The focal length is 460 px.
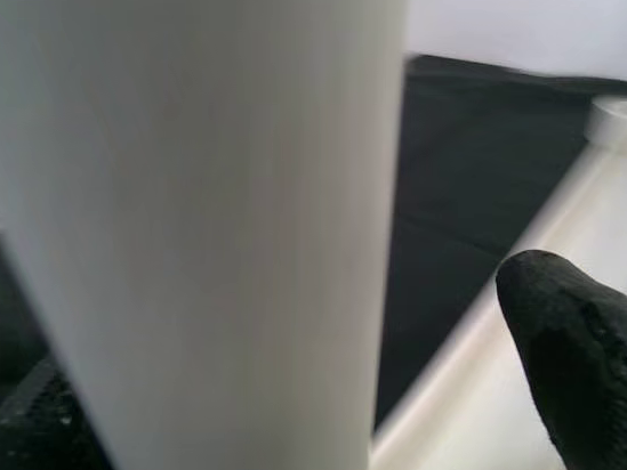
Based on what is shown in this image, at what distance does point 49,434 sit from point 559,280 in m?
0.083

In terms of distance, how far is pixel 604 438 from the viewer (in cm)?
6.5

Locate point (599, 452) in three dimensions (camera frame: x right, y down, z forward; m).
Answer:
(0.040, 0.030, 0.066)

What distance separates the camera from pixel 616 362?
65 mm

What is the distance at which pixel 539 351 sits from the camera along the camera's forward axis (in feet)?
0.259

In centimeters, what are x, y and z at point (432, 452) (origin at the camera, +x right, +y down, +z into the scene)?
(4.6, 8.4, 18.2)

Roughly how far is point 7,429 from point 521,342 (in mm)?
82

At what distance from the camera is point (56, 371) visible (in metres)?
0.079

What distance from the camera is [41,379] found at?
0.069 meters

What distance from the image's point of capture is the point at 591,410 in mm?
68

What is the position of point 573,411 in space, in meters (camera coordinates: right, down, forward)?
(0.039, 0.027, 0.071)

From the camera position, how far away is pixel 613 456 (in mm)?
63

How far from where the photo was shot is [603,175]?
1.094 ft

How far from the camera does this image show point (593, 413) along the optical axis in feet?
0.220
